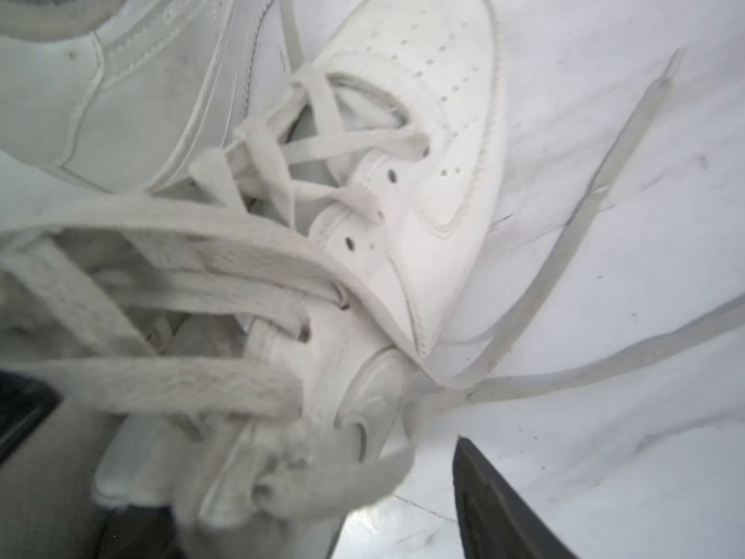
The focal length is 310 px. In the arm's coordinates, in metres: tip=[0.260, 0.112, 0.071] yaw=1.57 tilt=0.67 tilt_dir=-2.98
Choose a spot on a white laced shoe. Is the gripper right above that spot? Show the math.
White laced shoe: pixel (364, 229)
Spot straight below the gripper: (361, 418)
Error right in the picture ≈ 0.007 m
Error up in the picture ≈ 0.061 m
Picture right, in the arm's axes = (cos(yaw), sin(yaw)) = (cos(1.57), sin(1.57)) = (0.001, 1.000)
Picture up, in the arm's axes = (-sin(yaw), cos(yaw)) = (-1.000, 0.001)
Move = error right × picture right + error up × picture up = 0.007 × (0.001, 1.000) + 0.061 × (-1.000, 0.001) = (-0.061, 0.007) m
New position = tip + move = (0.260, 0.112) + (-0.061, 0.007) = (0.199, 0.119) m
Length of the move = √((-0.061)² + 0.007²) = 0.061 m
Lined up (within 0.02 m)? 0.061 ≥ 0.02, so no
